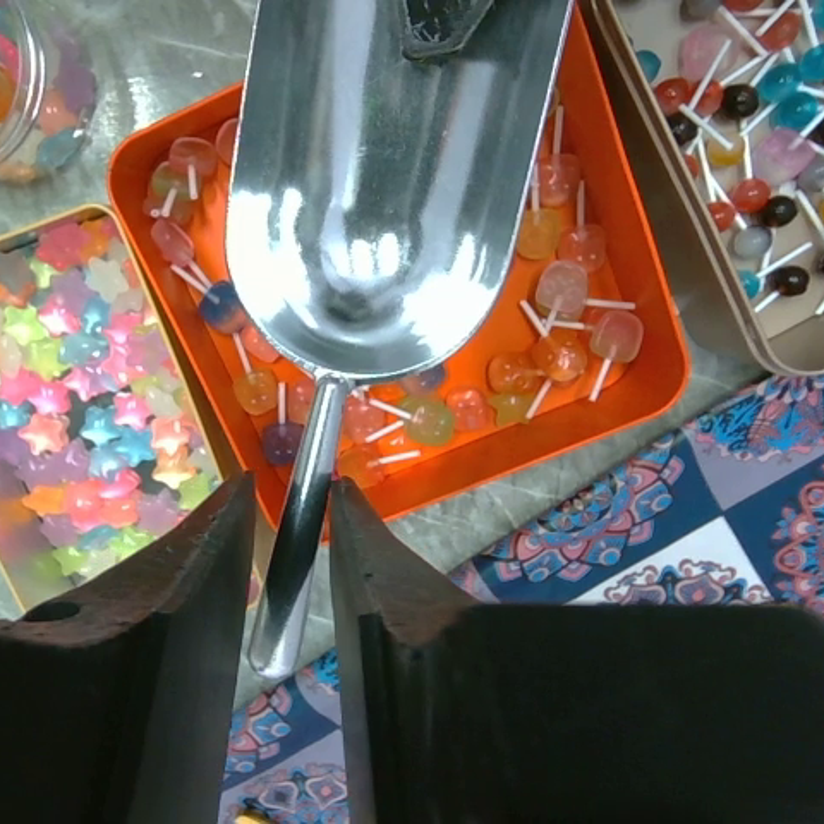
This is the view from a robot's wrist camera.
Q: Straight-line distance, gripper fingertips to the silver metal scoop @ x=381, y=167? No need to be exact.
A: 7 cm.
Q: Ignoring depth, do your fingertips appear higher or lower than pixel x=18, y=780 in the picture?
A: Higher.
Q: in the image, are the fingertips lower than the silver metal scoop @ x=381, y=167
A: Yes.
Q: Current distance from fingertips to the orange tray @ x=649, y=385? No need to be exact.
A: 20 cm.
